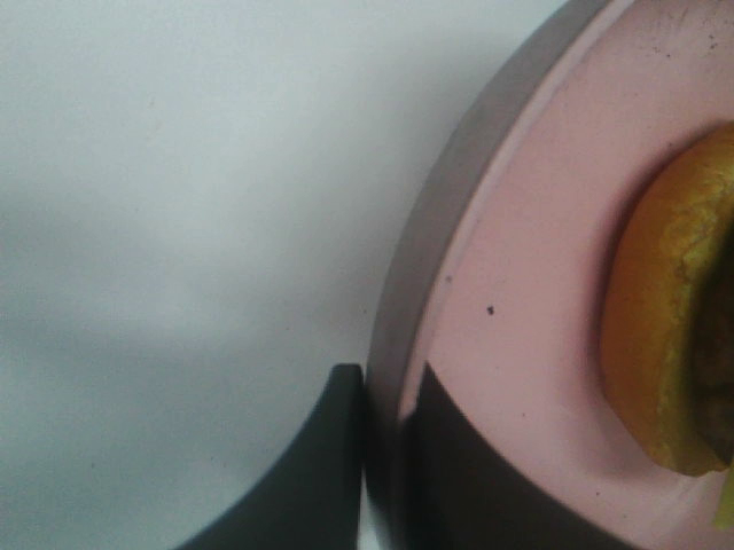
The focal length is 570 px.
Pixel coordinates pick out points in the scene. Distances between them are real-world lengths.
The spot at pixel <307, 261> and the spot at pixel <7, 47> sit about 10.1 centimetres from each other.
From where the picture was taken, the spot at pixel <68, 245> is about 15.8 centimetres away.
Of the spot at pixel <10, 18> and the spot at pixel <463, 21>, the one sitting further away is the spot at pixel <463, 21>.
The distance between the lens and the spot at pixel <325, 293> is 20.3 centimetres.
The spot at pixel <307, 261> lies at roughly 19.5 centimetres from the camera.
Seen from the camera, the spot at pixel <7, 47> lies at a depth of 13.8 centimetres.
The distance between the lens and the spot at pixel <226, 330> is 18.9 centimetres.
